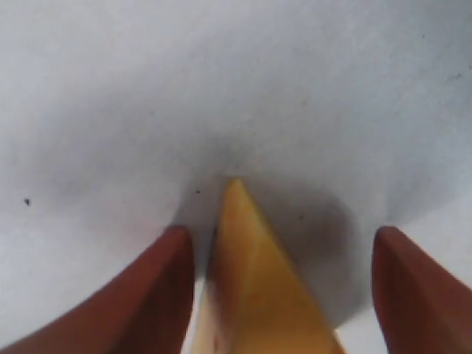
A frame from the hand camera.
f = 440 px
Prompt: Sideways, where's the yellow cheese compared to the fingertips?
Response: Left: 0.4 centimetres.

